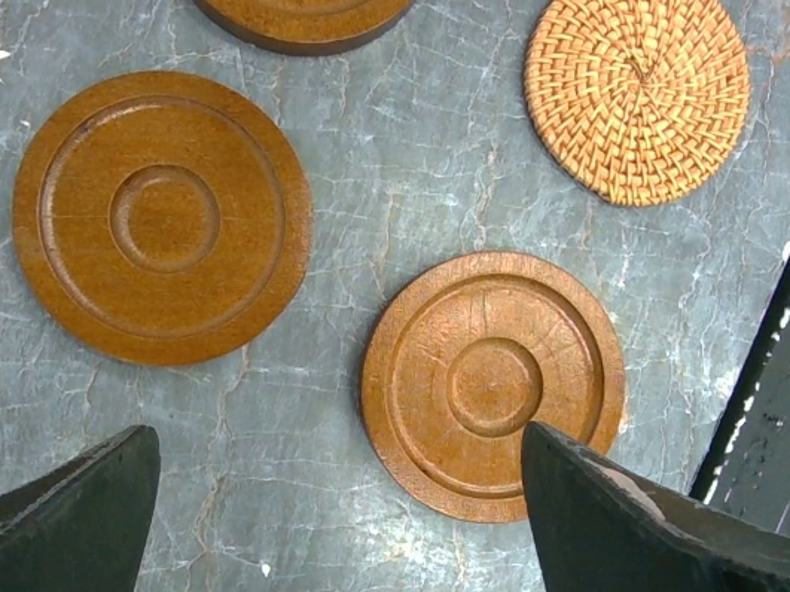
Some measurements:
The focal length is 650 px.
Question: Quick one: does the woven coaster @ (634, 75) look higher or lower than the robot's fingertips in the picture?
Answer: higher

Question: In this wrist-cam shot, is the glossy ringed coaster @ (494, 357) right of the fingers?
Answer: yes

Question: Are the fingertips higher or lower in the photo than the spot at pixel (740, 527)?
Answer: higher

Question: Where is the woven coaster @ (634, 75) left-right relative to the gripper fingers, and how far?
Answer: 5 inches right

